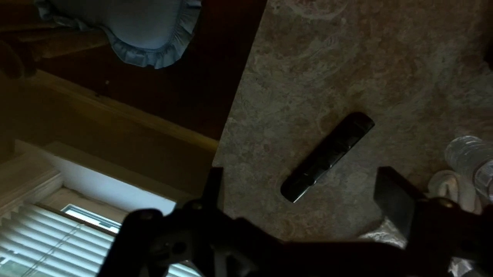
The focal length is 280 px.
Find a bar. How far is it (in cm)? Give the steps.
Position in the image: (327, 157)
Edges: (283, 196), (366, 115)
Span in the image = sqrt((366 - 283)^2 + (196 - 115)^2) = 116 px
Real span: about 22.4 cm
Depth = focal length * real span / span in the image = 280 * 22.4 / 116 = 54.1 cm
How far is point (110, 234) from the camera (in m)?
0.650
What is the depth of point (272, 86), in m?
0.518
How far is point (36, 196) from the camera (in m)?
0.677
